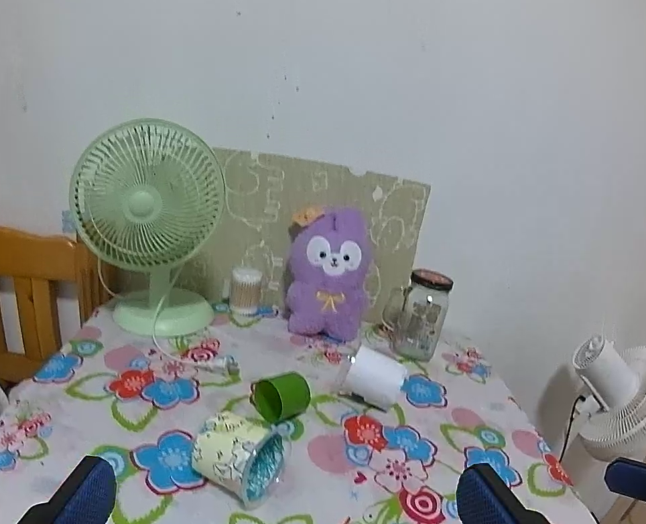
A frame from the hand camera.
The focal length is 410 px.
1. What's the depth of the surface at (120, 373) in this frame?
That's 0.480 m.
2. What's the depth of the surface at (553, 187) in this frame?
That's 0.763 m.
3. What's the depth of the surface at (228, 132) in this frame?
That's 0.692 m.
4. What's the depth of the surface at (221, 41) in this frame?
That's 0.644 m.
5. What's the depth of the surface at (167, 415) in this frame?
That's 0.421 m.
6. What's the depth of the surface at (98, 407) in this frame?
That's 0.404 m.
